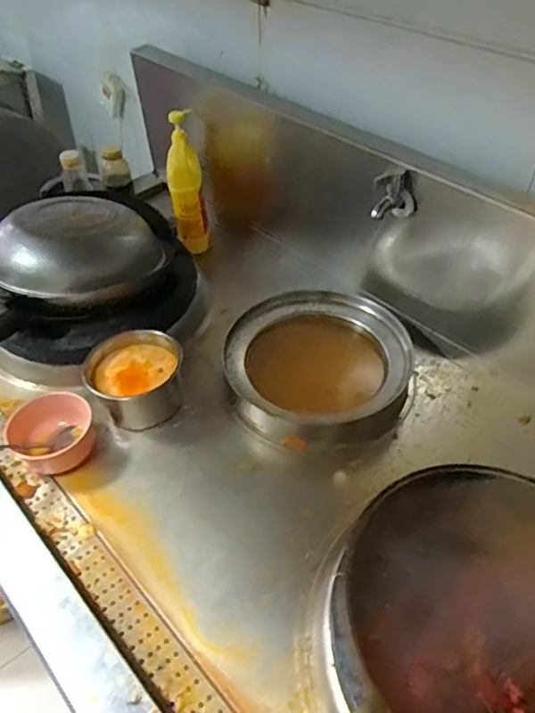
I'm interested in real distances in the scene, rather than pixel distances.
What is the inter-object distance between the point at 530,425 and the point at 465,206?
1.460ft

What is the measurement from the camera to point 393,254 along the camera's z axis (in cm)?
113.7

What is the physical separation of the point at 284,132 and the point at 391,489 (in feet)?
2.89

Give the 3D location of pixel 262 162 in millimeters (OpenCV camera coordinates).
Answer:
(-11, -428, 1265)

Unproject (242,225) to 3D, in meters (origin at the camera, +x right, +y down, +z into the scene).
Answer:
(-0.057, -0.293, 1.278)

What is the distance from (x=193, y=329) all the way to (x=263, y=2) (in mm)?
623

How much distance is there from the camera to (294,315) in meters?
1.00

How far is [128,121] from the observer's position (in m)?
1.67

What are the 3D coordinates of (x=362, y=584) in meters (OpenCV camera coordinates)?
(0.099, 0.237, 0.597)

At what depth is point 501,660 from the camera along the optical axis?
569 millimetres

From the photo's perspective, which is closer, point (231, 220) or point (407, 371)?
point (407, 371)

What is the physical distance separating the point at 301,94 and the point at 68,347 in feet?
2.32

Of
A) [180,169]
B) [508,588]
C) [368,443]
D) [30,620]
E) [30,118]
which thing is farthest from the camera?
[30,118]

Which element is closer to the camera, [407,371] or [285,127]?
[407,371]

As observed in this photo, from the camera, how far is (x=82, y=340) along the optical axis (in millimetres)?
1012

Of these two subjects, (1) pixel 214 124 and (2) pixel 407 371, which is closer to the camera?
(2) pixel 407 371

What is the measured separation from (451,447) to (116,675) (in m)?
0.56

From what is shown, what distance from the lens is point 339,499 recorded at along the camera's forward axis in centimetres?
81.7

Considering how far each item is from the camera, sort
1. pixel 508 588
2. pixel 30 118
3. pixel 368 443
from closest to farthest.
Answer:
pixel 508 588 < pixel 368 443 < pixel 30 118

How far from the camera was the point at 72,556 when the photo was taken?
2.541ft

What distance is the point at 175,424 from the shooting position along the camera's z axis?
0.93 metres

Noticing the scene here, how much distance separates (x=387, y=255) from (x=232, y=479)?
22.27 inches

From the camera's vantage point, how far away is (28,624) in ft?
2.21
